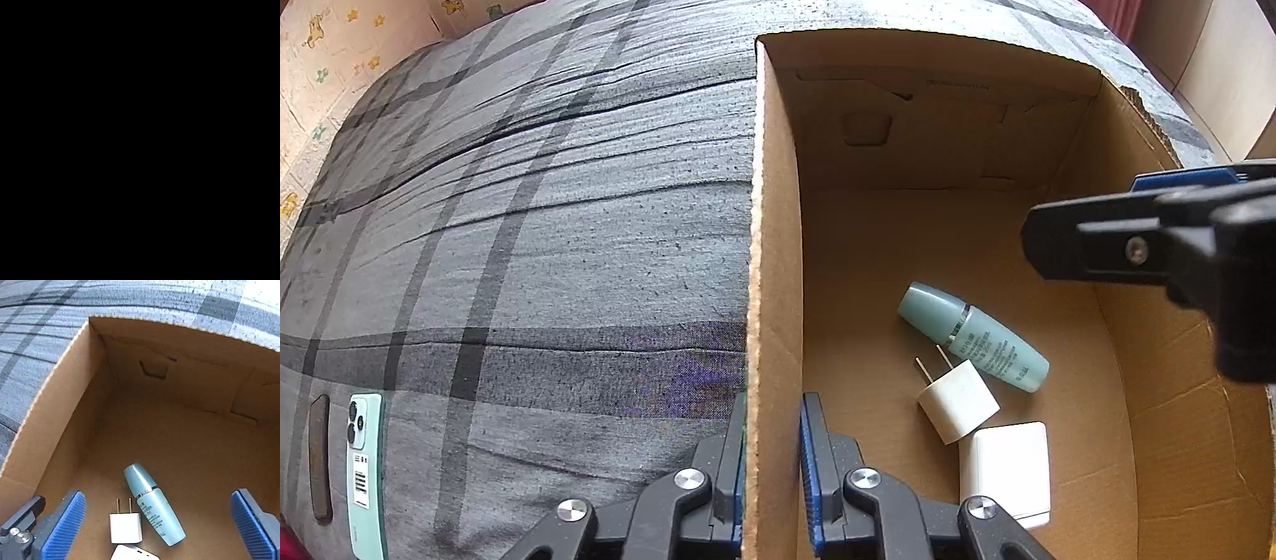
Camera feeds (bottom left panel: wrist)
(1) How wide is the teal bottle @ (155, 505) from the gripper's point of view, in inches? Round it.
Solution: about 1 inch
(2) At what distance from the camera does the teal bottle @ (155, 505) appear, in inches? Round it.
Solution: about 8 inches
